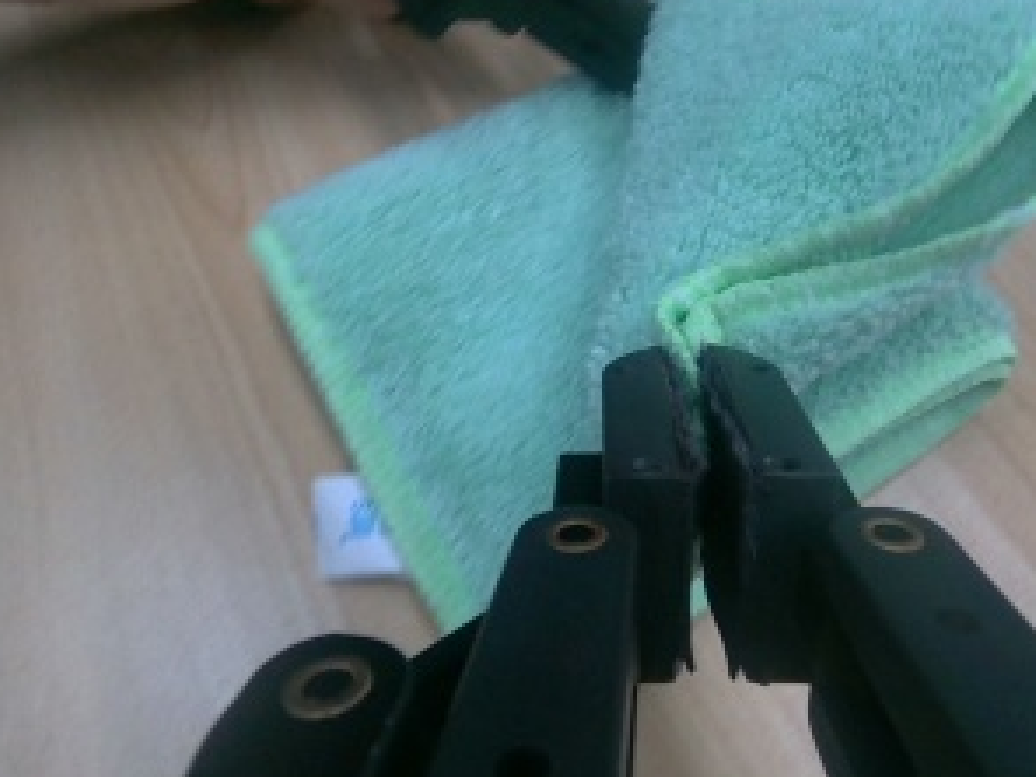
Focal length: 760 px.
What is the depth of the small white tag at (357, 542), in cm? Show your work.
Real span ≈ 2.1 cm
Edge pixels: (354, 479), (360, 577)
Span in the image = √((360 - 354)² + (577 - 479)²) = 98 px
Depth = focal length × real span / span in the image = 760 × 2.1 / 98 = 16.3 cm
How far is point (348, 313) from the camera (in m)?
0.165
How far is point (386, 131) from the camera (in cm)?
20.8
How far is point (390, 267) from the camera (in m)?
0.168
